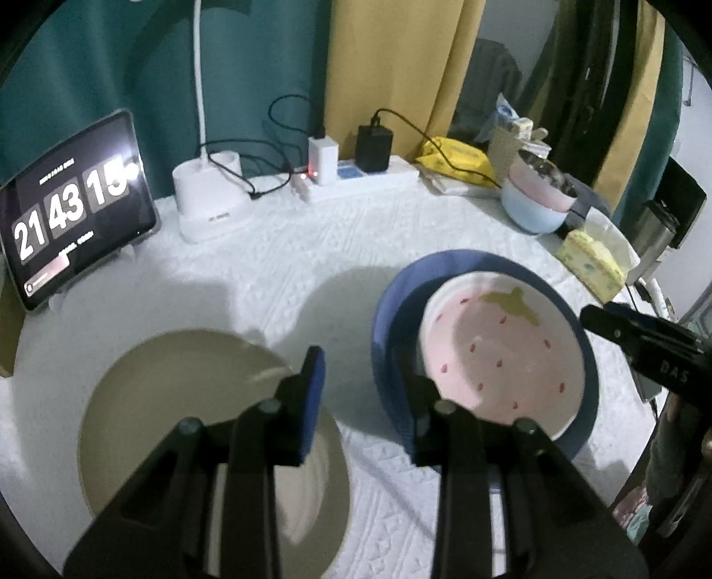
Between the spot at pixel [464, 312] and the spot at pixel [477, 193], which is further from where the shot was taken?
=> spot at pixel [477, 193]
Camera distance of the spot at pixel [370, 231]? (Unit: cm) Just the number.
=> 32.4
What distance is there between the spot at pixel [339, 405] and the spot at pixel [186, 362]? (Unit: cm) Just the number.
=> 11.8
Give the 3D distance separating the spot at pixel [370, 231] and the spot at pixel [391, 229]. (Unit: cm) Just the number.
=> 2.9
